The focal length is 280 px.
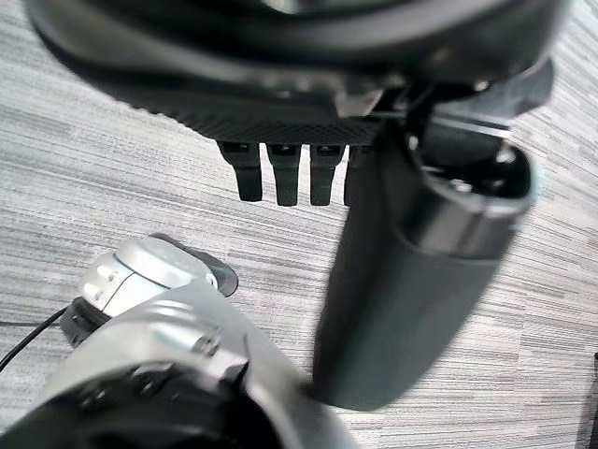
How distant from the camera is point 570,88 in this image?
2.872ft

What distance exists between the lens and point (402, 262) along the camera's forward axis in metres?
0.065

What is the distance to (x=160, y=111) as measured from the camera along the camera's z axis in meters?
0.061

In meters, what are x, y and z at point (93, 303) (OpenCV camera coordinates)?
(-0.187, 0.058, 0.242)

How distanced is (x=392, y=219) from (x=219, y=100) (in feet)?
0.143

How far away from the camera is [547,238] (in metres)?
0.869

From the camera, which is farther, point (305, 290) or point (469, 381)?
point (469, 381)

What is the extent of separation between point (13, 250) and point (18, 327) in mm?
132

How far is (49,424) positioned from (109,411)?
0.61 inches

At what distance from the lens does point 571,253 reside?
91.1 cm

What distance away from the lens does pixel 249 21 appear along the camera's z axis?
0.147 feet

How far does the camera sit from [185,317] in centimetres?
15.4

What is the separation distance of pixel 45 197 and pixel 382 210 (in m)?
0.642

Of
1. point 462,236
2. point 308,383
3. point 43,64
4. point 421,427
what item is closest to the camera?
point 462,236

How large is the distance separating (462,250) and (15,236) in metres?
0.678

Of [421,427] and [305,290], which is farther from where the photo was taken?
[421,427]

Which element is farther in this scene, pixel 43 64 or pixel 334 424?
pixel 43 64

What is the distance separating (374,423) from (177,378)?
2.509ft

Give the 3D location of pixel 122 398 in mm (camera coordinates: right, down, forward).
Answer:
(-65, 56, 97)

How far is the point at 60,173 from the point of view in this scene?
0.494 meters

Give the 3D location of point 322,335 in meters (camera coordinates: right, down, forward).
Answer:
(0.003, 0.032, 0.091)

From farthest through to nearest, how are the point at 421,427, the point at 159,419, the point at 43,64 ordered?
the point at 421,427 → the point at 43,64 → the point at 159,419

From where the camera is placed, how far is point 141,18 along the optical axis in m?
0.044
